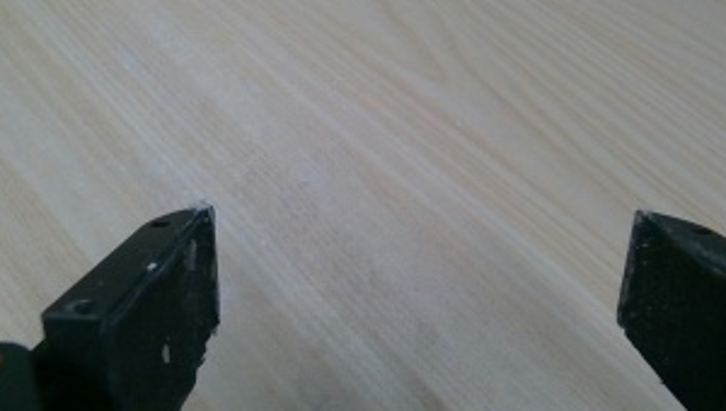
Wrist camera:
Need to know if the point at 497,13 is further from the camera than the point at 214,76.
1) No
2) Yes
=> 2) Yes
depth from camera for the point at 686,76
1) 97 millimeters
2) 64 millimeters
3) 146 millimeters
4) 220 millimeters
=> 4) 220 millimeters
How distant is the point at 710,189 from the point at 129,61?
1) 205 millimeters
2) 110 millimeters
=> 1) 205 millimeters
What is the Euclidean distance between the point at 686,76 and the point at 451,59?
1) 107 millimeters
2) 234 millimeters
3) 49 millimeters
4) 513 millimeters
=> 1) 107 millimeters
